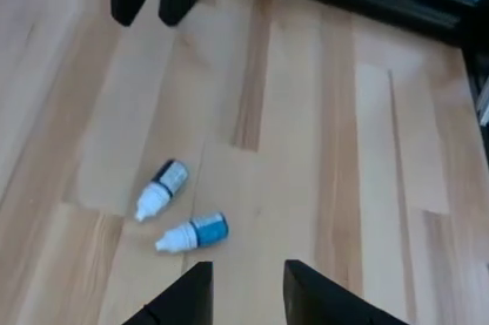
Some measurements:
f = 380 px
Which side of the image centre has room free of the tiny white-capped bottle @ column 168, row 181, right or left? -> Right.
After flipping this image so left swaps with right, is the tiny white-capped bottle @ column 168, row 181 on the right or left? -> Right.
